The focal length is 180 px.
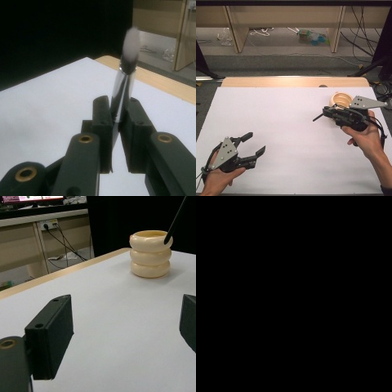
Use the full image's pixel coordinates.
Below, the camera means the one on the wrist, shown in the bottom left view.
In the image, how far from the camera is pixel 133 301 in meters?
0.35

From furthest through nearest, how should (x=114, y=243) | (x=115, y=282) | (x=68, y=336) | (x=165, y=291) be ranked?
1. (x=114, y=243)
2. (x=115, y=282)
3. (x=165, y=291)
4. (x=68, y=336)

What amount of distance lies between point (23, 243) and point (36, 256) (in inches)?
6.48

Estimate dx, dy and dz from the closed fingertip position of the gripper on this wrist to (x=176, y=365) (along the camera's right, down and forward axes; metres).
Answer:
(0.081, 0.083, 0.105)

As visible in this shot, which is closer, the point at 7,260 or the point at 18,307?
the point at 18,307

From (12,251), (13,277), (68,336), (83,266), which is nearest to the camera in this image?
(68,336)

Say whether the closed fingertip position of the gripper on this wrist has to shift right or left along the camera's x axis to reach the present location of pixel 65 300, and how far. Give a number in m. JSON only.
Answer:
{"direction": "left", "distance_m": 0.036}

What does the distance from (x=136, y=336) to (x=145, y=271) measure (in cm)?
20.4

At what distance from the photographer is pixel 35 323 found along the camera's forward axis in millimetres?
77

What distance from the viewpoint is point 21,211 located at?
1467mm

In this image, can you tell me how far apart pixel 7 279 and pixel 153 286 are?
2.14m

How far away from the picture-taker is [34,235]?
1.64 meters

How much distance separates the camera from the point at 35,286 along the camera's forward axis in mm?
452

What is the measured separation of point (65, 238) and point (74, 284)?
1.47m

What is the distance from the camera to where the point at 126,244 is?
131.8 centimetres

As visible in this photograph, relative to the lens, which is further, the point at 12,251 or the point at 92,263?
the point at 12,251

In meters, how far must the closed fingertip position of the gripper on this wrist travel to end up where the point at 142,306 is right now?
0.23

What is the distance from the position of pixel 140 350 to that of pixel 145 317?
0.252 feet

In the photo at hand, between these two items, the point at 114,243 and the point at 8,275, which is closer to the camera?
the point at 114,243

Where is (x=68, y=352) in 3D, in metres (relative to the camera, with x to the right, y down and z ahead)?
(-0.042, 0.083, 0.257)

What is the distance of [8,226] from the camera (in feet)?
4.95

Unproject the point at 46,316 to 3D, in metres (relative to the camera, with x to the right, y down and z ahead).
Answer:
(-0.023, 0.010, 0.081)

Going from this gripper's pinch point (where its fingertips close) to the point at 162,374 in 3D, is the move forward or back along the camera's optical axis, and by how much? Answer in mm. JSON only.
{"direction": "forward", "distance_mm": 97}

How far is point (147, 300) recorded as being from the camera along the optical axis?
352 mm

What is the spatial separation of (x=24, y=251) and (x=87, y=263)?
4.051 ft

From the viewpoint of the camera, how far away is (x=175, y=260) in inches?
20.57

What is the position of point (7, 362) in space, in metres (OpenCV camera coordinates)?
(-0.029, 0.022, 0.059)
